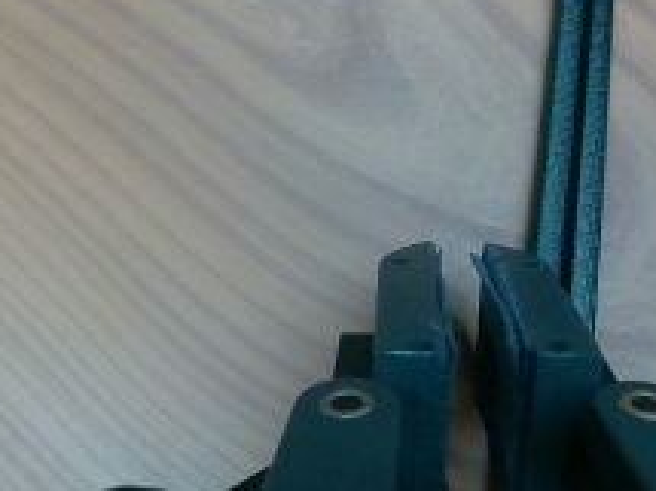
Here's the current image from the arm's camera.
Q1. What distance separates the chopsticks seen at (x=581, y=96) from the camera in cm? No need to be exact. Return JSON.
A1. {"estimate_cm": 12}

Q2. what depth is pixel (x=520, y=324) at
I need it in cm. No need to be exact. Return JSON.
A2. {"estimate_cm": 8}

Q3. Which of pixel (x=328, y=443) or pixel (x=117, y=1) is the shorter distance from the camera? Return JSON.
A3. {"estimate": "pixel (x=328, y=443)"}

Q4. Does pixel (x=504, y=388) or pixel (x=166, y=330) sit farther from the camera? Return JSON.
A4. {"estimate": "pixel (x=166, y=330)"}

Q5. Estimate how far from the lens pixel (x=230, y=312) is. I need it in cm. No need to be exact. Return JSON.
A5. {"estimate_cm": 11}

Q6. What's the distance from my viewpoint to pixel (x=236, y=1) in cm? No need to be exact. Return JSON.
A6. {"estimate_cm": 13}

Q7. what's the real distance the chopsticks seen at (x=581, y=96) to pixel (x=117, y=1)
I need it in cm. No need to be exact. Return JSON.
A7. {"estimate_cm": 9}

